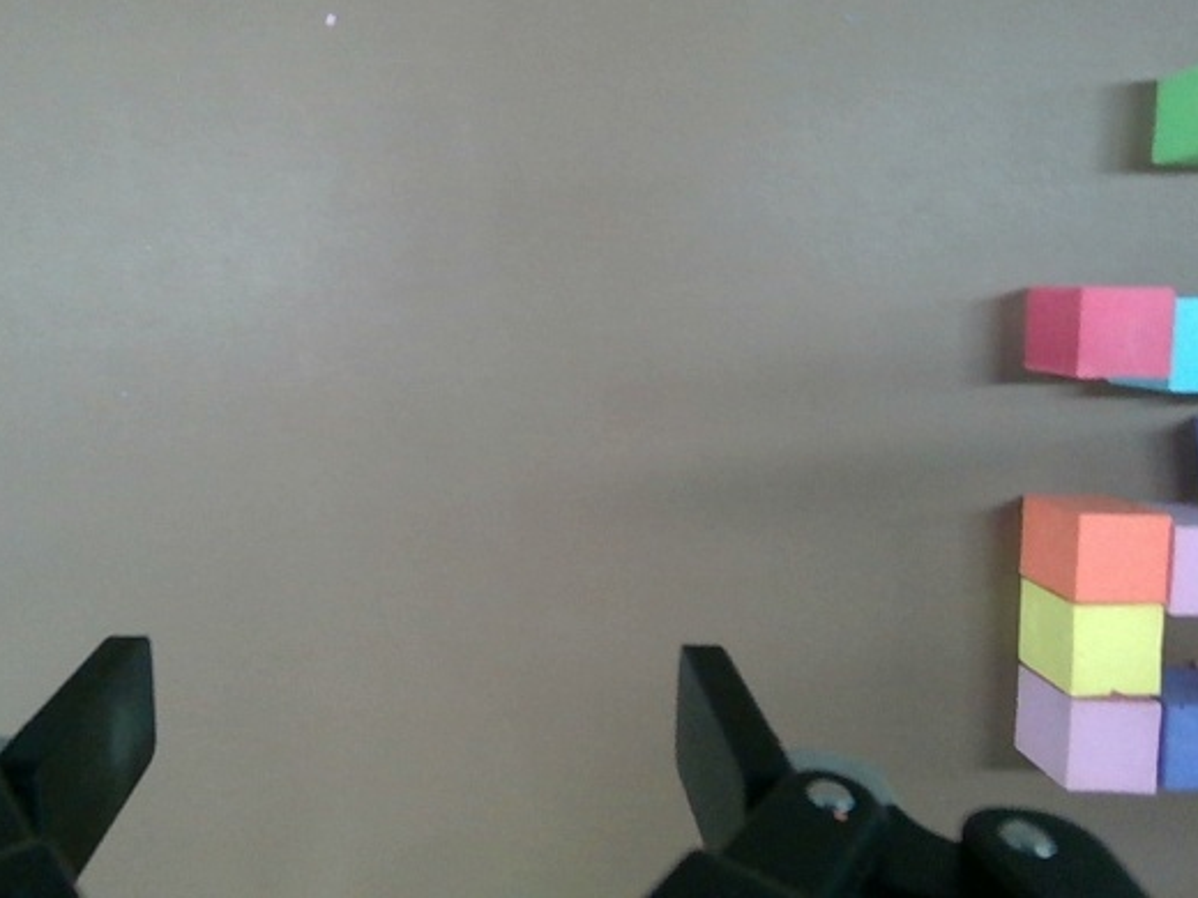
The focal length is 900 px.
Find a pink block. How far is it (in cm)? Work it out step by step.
Pixel: (1081, 332)
Opposite edges: (1100, 286), (1100, 376)
Apparent span = 376 - 286 = 90 px
Actual span: about 5.9 cm
Depth = focal length * actual span / apparent span = 900 * 5.9 / 90 = 59.0 cm
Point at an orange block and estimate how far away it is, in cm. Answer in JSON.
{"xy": [1093, 546], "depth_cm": 58.5}
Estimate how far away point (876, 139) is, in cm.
63.1
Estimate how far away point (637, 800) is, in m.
0.662
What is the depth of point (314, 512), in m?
0.654
